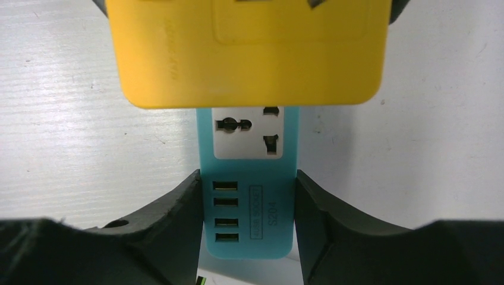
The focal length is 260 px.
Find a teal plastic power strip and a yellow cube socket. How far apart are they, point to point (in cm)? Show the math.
Teal plastic power strip: at (249, 185), depth ~ 12.5 cm
Yellow cube socket: at (210, 53), depth ~ 7.2 cm
Difference in the image plane ~ 4.7 cm
Depth difference = 12.5 - 7.2 = 5.3 cm
Distance = sqrt(difference in the image plane**2 + depth difference**2) = sqrt(4.7**2 + 5.3**2) = 7.1 cm
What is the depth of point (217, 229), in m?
0.132
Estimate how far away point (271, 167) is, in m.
0.122
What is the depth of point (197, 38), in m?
0.071
